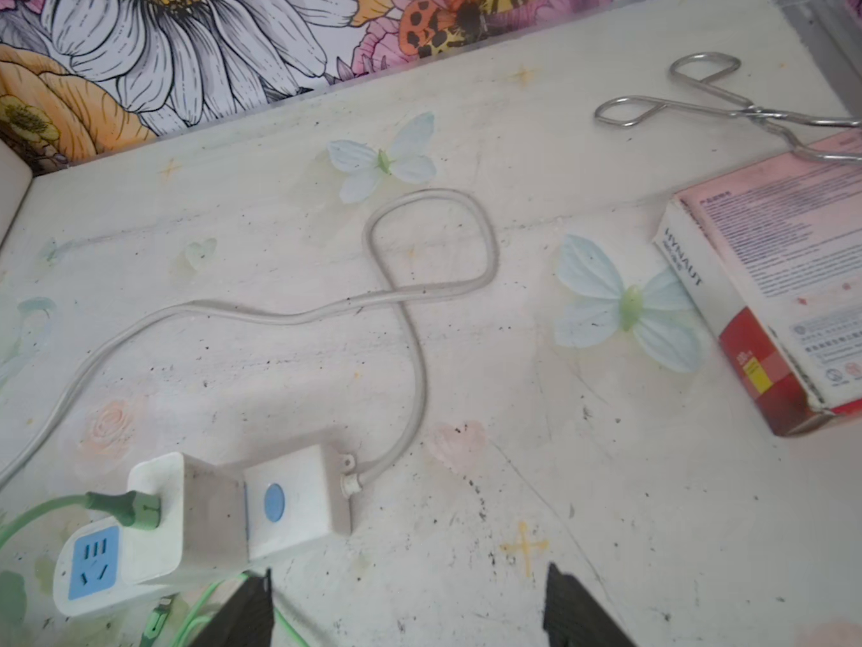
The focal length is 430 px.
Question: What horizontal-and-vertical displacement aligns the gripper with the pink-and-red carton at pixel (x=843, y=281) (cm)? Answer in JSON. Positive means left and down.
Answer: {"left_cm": -21.7, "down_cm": -2.0}

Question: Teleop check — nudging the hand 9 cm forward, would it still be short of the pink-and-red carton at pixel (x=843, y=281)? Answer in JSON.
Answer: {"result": true}

